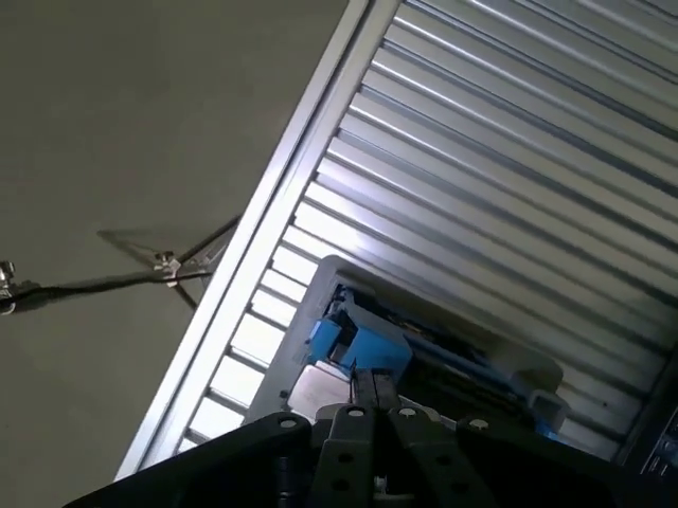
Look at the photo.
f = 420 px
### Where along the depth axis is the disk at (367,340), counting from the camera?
18.1 centimeters

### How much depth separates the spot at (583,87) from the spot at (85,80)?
80.1 centimeters

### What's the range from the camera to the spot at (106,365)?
116.1 centimeters

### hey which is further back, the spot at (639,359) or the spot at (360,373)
the spot at (639,359)

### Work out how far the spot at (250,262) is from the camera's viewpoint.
34.0 centimeters

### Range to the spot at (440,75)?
33.4 centimeters

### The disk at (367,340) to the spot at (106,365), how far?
122.0 centimeters

